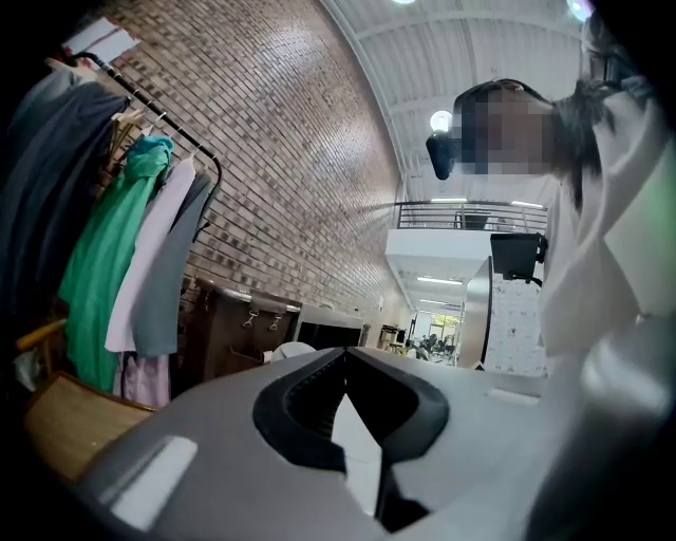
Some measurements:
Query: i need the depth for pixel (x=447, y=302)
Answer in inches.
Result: around 178.8 inches
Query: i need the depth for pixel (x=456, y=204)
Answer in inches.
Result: around 117.1 inches
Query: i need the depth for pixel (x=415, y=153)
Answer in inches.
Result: around 143.4 inches
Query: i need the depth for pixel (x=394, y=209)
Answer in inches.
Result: around 141.9 inches
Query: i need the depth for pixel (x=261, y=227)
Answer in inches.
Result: around 37.6 inches
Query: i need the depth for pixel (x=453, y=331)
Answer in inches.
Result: around 165.9 inches
